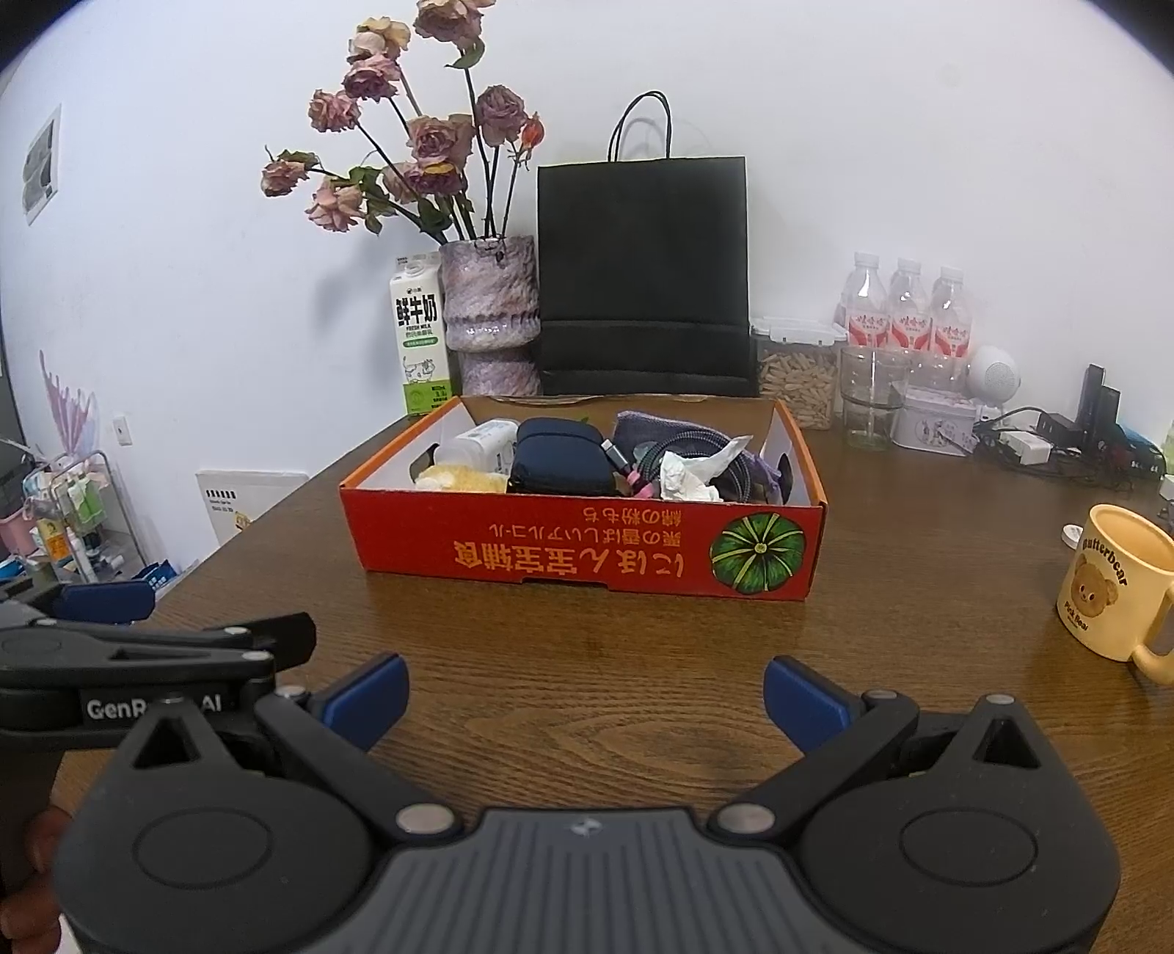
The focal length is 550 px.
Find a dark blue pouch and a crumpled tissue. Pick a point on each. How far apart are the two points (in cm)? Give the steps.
Dark blue pouch: at (561, 459), depth ≈ 37.4 cm
Crumpled tissue: at (690, 473), depth ≈ 39.5 cm
Difference in the image plane ≈ 9.3 cm
Depth difference = 39.5 - 37.4 = 2.1 cm
Straight-line distance = √(difference in the image plane² + depth difference²) = √(9.3² + 2.1²) = 9.5 cm
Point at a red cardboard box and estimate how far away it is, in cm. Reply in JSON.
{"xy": [587, 550], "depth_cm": 34.6}
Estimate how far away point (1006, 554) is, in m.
0.366
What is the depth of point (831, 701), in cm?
9.9
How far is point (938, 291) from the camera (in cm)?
56.4
